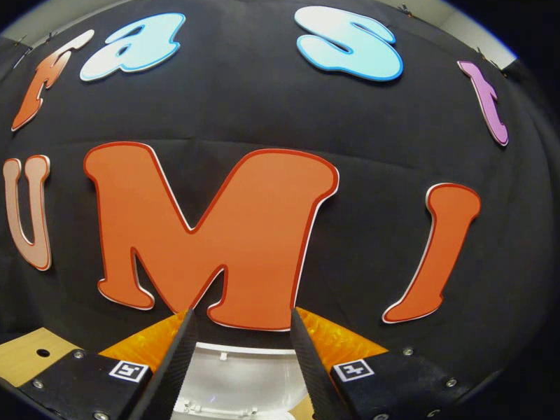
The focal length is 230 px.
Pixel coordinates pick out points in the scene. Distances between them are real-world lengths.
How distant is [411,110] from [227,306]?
1.386 ft

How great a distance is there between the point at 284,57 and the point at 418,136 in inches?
9.10

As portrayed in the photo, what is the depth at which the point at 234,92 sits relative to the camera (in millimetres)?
243

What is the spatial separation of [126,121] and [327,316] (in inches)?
17.05

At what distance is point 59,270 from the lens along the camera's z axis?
9.70 inches

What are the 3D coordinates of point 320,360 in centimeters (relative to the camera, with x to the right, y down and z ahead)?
(2.2, 7.6, 7.9)

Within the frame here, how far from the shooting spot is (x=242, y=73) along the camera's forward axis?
0.242 m

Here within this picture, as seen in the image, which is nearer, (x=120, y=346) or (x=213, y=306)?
(x=120, y=346)

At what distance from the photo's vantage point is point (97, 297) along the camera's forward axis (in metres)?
0.261

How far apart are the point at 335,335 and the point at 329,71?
33.4 cm

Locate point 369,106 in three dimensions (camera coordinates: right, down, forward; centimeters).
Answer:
(13.0, -16.0, 26.2)

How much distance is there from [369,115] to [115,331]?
594 mm

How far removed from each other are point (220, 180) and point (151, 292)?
0.671 ft

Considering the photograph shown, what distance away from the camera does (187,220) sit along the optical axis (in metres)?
0.250

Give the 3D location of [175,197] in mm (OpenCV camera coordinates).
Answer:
(-124, -17, 246)

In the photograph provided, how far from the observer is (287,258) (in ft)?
0.867

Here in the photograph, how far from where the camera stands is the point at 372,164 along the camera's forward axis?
267mm

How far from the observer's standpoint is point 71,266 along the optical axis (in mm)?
247

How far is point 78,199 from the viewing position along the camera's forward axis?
0.229 meters

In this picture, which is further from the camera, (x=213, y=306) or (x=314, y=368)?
(x=213, y=306)
